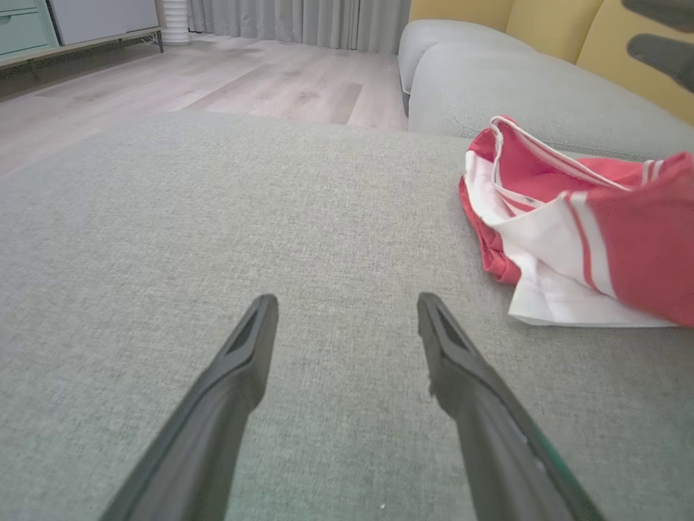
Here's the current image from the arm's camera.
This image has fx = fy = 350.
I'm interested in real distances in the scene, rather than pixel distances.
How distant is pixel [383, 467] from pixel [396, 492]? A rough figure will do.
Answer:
Just about 9 millimetres.
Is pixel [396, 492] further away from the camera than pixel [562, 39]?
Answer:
No.
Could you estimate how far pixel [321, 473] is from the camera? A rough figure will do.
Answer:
127 millimetres.
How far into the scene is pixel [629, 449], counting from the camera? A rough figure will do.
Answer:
Somewhere near 136 millimetres.
